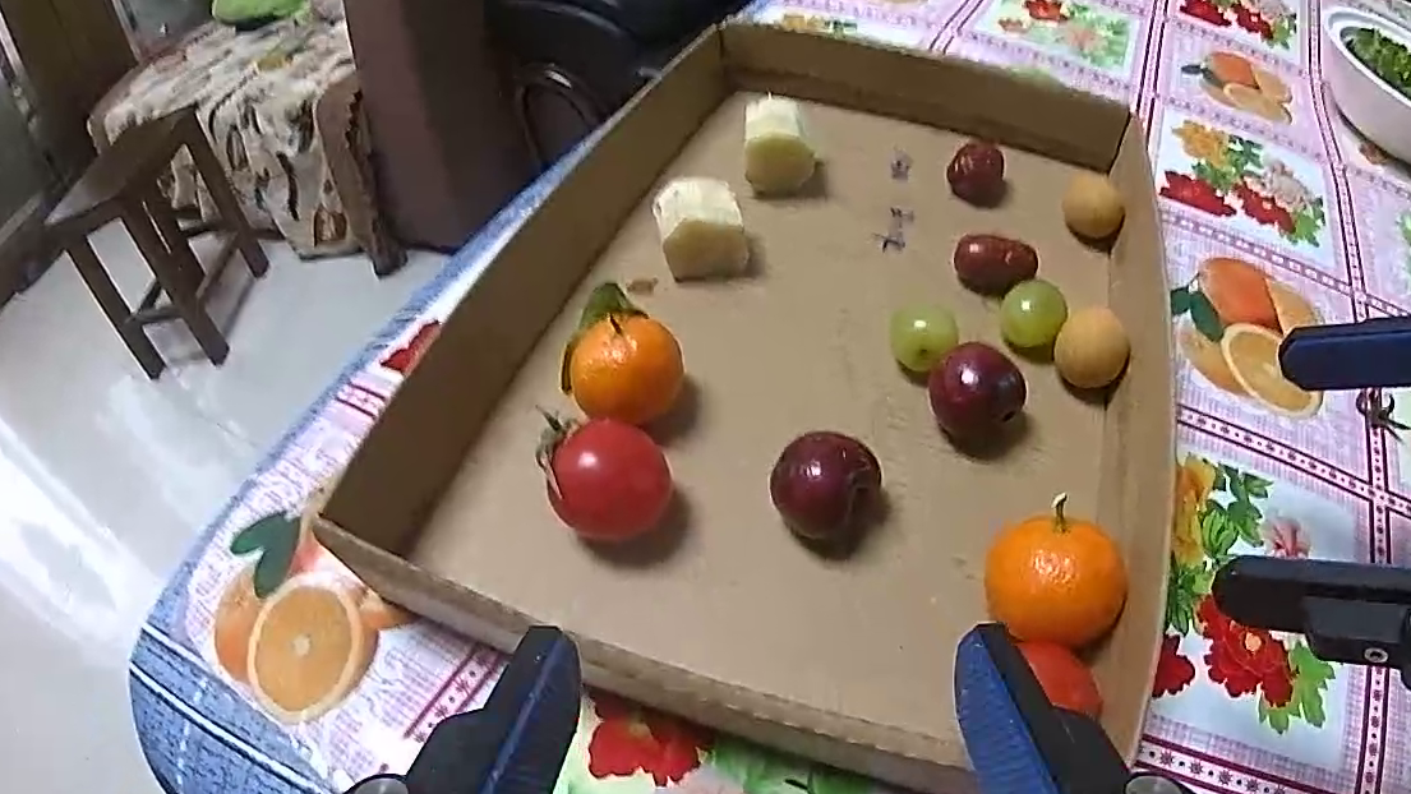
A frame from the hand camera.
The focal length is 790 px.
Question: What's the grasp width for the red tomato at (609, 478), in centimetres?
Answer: Maybe 3 centimetres.

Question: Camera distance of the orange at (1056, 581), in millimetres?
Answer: About 175 millimetres.

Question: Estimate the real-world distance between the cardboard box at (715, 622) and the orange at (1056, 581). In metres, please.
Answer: ~0.09 metres

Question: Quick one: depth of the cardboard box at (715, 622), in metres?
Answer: The camera is 0.20 metres from the cardboard box at (715, 622).

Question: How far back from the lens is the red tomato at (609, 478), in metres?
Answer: Around 0.20 metres.

